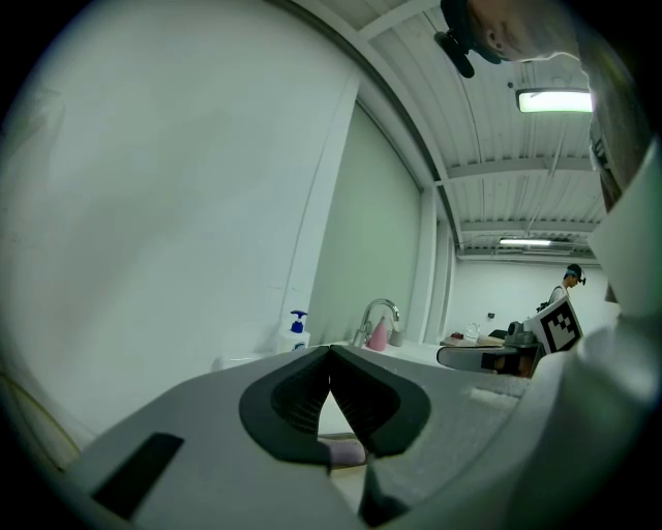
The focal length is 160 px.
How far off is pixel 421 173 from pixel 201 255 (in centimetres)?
232.8

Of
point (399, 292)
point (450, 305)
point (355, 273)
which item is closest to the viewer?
point (355, 273)

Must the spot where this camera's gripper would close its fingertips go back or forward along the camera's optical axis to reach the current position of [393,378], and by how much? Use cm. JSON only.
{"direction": "back", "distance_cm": 5.3}

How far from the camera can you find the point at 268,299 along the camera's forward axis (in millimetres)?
412

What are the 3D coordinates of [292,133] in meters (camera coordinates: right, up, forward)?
(-0.133, 0.453, 0.432)

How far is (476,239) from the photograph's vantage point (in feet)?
10.795

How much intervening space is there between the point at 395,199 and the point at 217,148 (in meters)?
1.399

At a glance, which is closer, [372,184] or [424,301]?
[372,184]

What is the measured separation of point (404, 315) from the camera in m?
1.585

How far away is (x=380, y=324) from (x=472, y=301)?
4.709m

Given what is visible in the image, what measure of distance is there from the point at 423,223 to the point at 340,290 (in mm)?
1729

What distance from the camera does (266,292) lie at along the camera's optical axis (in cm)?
40.8

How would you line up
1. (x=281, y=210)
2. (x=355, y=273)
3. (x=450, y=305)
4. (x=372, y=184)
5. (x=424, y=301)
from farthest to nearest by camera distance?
(x=450, y=305)
(x=424, y=301)
(x=372, y=184)
(x=355, y=273)
(x=281, y=210)

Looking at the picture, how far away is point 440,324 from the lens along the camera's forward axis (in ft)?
9.284

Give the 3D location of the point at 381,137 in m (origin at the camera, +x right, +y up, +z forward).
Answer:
(0.467, 1.199, 1.181)

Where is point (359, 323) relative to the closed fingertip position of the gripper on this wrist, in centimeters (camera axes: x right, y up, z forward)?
(17.4, -32.3, 85.4)

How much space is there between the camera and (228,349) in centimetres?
33.2

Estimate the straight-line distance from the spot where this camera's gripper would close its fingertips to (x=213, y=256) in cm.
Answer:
36.0

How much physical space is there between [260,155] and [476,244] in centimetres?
546.1

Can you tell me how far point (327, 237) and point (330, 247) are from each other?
5.4 cm

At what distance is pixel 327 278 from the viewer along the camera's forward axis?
759mm

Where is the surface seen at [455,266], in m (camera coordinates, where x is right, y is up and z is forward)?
(3.641, -0.037, 3.867)

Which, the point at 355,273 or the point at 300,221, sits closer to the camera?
the point at 300,221

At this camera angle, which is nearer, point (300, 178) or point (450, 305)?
point (300, 178)

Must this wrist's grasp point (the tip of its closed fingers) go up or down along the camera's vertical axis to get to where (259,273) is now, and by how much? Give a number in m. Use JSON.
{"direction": "up", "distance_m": 0.031}

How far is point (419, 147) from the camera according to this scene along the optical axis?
1.470 meters

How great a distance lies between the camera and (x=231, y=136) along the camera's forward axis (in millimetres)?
310
